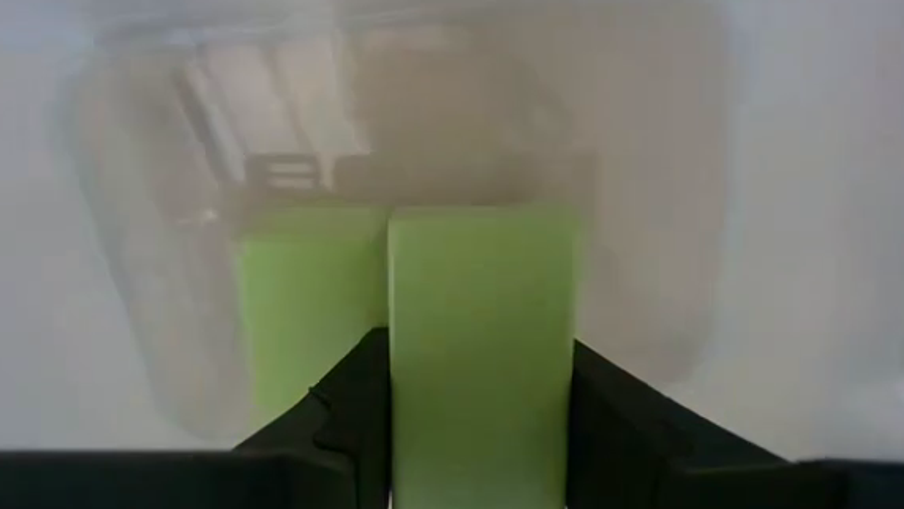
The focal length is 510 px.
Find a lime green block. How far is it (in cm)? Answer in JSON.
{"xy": [481, 260], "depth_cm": 8.1}
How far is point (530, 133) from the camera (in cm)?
14.4
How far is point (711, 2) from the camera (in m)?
0.136
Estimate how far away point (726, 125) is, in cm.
14.7
